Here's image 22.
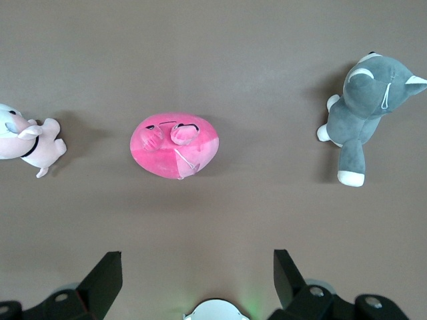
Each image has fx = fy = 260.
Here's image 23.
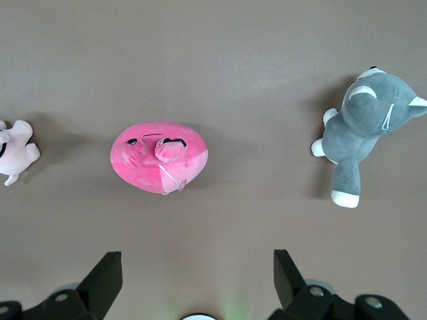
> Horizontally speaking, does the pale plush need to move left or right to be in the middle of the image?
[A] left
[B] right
[B] right
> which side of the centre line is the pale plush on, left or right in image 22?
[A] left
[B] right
[B] right
